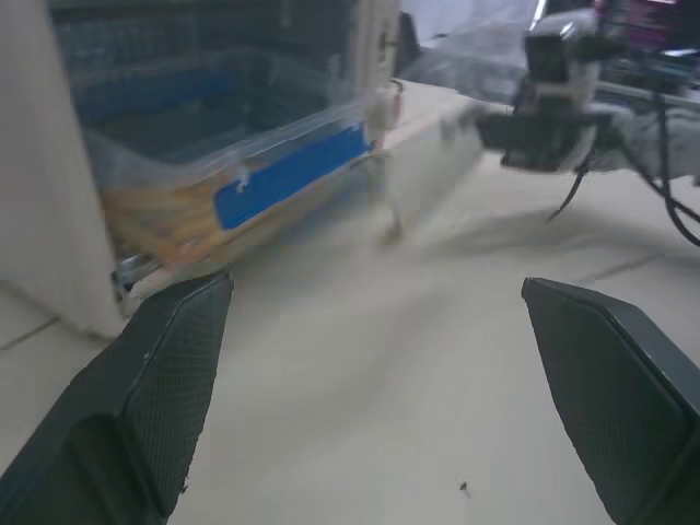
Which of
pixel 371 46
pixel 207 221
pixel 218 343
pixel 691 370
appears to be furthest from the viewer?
pixel 371 46

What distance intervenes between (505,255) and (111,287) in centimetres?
29.6

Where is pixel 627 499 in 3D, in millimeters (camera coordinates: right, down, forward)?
(43, 37, 66)

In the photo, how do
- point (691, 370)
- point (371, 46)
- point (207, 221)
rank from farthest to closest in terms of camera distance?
point (371, 46)
point (207, 221)
point (691, 370)

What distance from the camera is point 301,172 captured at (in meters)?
0.290

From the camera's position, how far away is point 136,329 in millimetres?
68

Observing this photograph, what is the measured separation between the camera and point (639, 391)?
0.210 feet

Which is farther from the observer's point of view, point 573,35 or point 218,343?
point 573,35

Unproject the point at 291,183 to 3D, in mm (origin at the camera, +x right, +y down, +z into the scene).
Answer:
(-38, -53, 284)

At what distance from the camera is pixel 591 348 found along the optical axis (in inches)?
2.94

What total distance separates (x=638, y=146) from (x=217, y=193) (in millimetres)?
334

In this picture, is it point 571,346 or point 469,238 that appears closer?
point 571,346

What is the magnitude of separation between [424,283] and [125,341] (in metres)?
0.279

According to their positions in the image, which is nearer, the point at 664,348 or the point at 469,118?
the point at 664,348

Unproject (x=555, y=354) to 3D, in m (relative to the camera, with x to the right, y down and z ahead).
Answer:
(0.042, 0.018, 0.087)

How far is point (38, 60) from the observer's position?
0.152m

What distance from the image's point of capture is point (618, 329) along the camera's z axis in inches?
2.73

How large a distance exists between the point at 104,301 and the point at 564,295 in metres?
0.212

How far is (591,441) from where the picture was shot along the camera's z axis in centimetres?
7.4

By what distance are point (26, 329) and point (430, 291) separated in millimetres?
262

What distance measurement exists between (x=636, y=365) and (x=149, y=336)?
0.245ft

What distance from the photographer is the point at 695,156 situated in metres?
0.342

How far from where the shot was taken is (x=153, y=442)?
0.062 m
